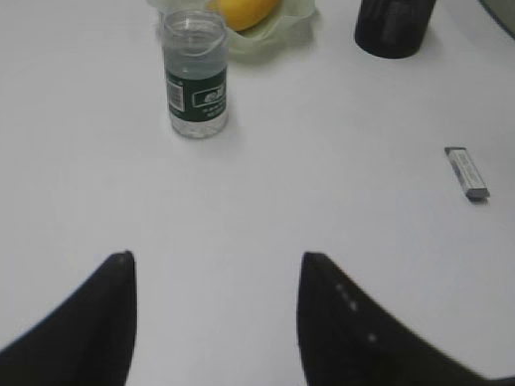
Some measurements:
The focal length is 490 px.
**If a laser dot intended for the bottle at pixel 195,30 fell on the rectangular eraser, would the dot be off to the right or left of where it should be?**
Right

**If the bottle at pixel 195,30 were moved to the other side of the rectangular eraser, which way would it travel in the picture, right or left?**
Right

